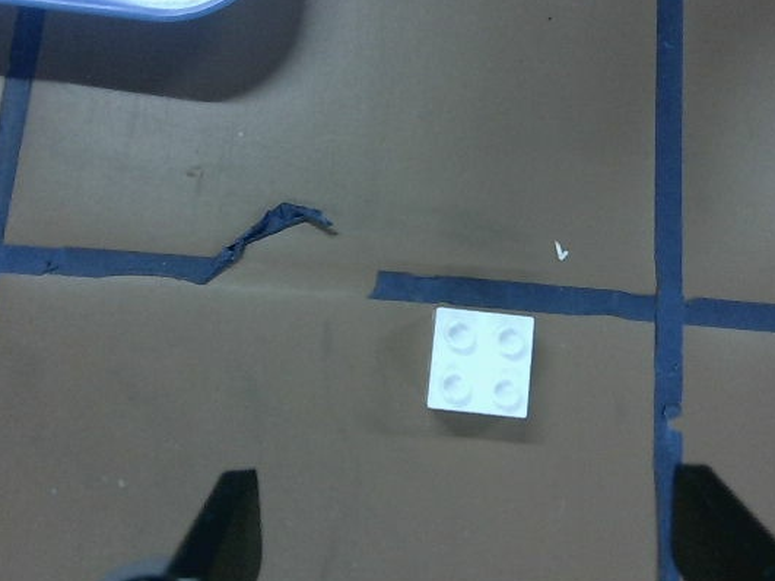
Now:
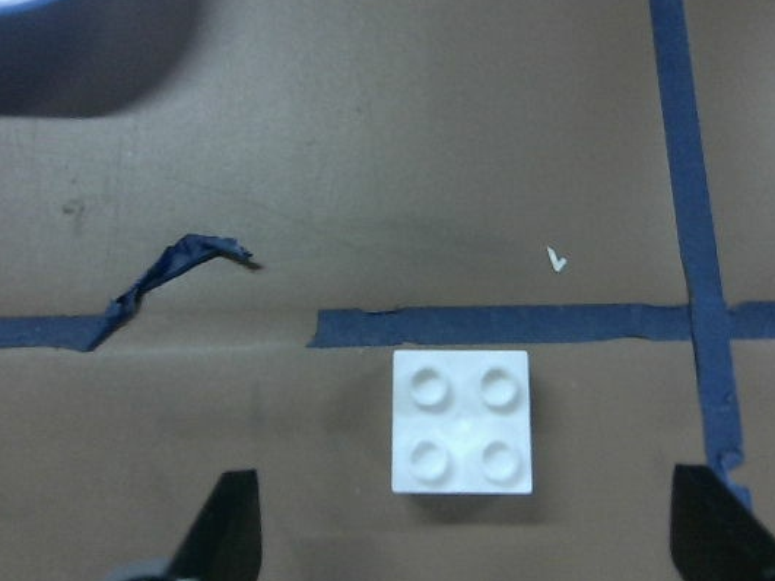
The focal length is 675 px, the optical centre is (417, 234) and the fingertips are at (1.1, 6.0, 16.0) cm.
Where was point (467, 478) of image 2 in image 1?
[481, 402]
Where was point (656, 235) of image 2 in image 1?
[638, 241]
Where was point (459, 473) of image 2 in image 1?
[476, 399]
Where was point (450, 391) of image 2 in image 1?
[475, 341]
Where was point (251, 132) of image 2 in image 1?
[337, 127]
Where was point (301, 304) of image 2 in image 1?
[365, 265]
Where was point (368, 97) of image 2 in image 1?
[429, 108]
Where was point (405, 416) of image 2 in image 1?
[441, 355]
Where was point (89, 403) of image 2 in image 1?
[202, 323]
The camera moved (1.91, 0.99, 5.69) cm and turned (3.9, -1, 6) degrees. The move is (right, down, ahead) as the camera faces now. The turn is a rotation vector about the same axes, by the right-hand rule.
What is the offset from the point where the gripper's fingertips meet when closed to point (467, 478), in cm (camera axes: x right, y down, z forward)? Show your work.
In image 1: (481, 402)
Lens distortion: small
With the camera's turn undone = (481, 402) rotated by (-3.9, 1, -6) degrees = (514, 444)
Shift in x = 514 - 467 = 47 px
Pixels from centre = 514 - 417 = 97 px
Depth = (focal length * move right - pixels from centre * move ahead) / shift = (675 * 1.91 - 97 * 5.69) / 47 = (1289.25 - 551.93) / 47 = 737.32 / 47 = 15.7 cm
Right of the camera = (x - centre x) * depth / focal length = (467 - 417) * 15.7 / 675 = 1.2 cm
Down from the camera = (y - centre y) * depth / focal length = (478 - 234) * 15.7 / 675 = 5.7 cm
Offset = (right, down, depth) - fingertips = (1.2, 5.7, 15.7) - (1.1, 6.0, 16.0) = (0.1, -0.3, -0.3) cm
Between the fingers? yes
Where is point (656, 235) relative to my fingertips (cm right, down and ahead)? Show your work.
In image 1: (638, 241)
Lens distortion: small
With the camera's turn undone = (638, 241) rotated by (-3.9, 1, -6) degrees = (653, 263)
Shift in y = 263 - 235 = 28 px
Pixels from centre = 263 - 234 = 29 px
Depth = (focal length * move down - pixels from centre * move ahead) / shift = (675 * 0.99 - 29 * 5.69) / 28 = (668.25 - 165.01) / 28 = 503.24 / 28 = 18.0 cm
Right of the camera = (x - centre x) * depth / focal length = (656 - 417) * 18.0 / 675 = 6.4 cm
Down from the camera = (y - centre y) * depth / focal length = (235 - 234) * 18.0 / 675 = 0.0 cm
Offset = (right, down, depth) - fingertips = (6.4, 0.0, 18.0) - (1.1, 6.0, 16.0) = (5.3, -6.0, 2.0) cm
Between the fingers? no
